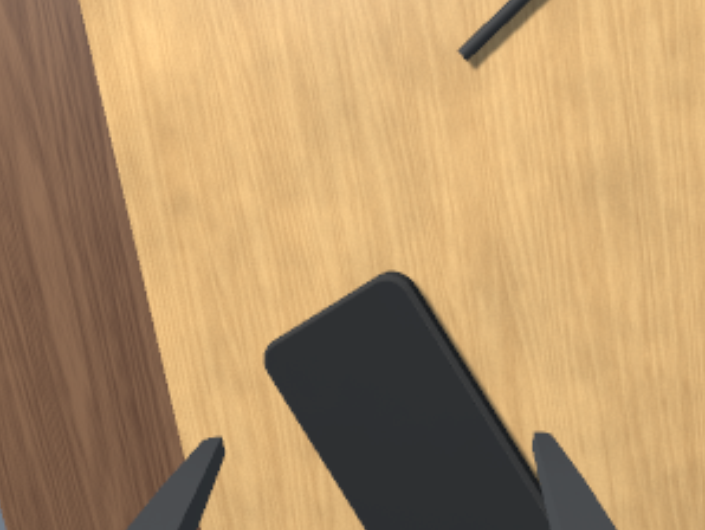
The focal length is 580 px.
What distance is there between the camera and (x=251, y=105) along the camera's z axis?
0.22m

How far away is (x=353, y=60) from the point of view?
19.9cm

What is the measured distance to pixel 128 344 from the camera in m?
0.27

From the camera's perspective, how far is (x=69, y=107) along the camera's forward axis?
10.01 inches

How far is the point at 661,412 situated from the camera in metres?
0.18

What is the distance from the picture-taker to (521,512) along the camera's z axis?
201mm

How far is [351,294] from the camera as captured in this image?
21.1 cm

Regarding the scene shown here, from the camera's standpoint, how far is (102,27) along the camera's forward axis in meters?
0.24

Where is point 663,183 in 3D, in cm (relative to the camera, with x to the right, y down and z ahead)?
(9.6, -2.5, 16.8)

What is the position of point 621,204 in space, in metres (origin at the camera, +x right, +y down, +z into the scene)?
(0.085, -0.019, 0.174)
